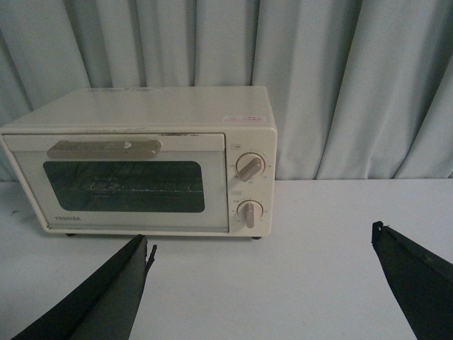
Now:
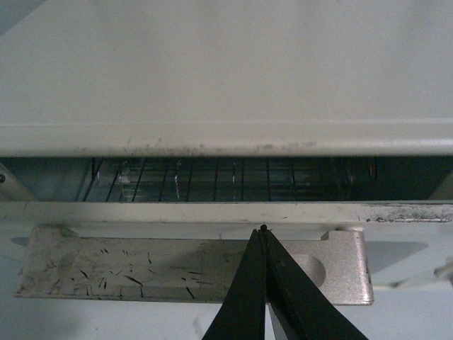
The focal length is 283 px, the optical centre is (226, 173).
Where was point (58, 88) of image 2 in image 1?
[58, 119]
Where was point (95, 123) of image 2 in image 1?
[68, 126]
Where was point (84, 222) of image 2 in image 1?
[59, 152]
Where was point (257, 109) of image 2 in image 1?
[121, 122]
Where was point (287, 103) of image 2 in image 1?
[132, 121]
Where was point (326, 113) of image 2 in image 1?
[142, 122]
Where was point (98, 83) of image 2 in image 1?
[72, 118]
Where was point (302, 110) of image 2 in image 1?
[135, 122]
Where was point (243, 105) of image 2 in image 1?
[118, 121]
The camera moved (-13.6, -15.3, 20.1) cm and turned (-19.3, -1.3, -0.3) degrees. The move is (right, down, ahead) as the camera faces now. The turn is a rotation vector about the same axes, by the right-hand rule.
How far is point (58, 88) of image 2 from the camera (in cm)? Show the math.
Same point in image 1: (58, 119)
Lens distortion: small
With the camera's turn undone = (58, 119) rotated by (19.3, 1.3, 0.3) degrees = (45, 10)
Parallax in y = 10 - 88 = -78 px
Pixels from centre = 10 - 173 = -163 px
Depth = (focal length × move down - pixels from centre × move ahead) / parallax = (283 × (-15.3) - (-163) × 20.1) / (-78) = (-4329.9 - (-3276.3)) / (-78) = -1053.6 / (-78) = 13.5 cm
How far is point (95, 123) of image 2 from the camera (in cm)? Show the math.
Same point in image 1: (68, 126)
Lens distortion: small
With the camera's turn undone = (68, 126) rotated by (19.3, 1.3, 0.3) degrees = (58, 18)
Parallax in y = 18 - 123 = -105 px
Pixels from centre = 18 - 173 = -155 px
Depth = (focal length × move down - pixels from centre × move ahead) / parallax = (283 × (-15.3) - (-155) × 20.1) / (-105) = (-4329.9 - (-3115.5)) / (-105) = -1214.4 / (-105) = 11.6 cm
